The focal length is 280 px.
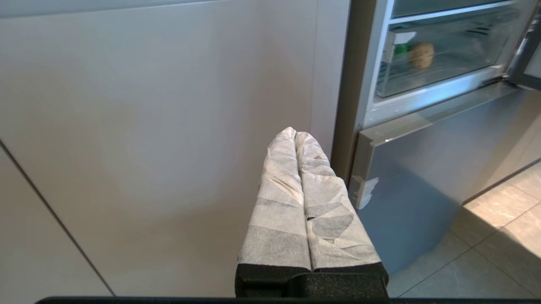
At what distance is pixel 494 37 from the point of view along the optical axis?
75.4 cm

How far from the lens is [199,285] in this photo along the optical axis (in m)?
0.706

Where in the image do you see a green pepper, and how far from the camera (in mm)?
(401, 49), 593 mm

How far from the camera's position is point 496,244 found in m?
1.284

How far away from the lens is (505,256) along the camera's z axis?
1.236 metres

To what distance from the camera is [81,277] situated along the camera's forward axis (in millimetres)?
516

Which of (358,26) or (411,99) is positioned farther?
(411,99)

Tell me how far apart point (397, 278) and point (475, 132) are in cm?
69.7

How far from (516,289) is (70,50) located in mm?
1615

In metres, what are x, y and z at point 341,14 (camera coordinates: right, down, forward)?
(0.122, -0.242, 0.474)

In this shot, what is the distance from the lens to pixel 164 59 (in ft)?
1.255

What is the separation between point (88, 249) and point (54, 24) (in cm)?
37.2

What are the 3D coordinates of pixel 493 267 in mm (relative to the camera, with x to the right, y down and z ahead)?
(970, 489, 1195)

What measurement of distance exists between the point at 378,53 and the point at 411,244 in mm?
805

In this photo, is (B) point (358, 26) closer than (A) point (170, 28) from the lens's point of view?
No

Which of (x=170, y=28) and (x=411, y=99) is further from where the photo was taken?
(x=411, y=99)

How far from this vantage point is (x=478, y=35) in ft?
2.345

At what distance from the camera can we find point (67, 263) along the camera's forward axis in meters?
0.487

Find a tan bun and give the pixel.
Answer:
[421,55]
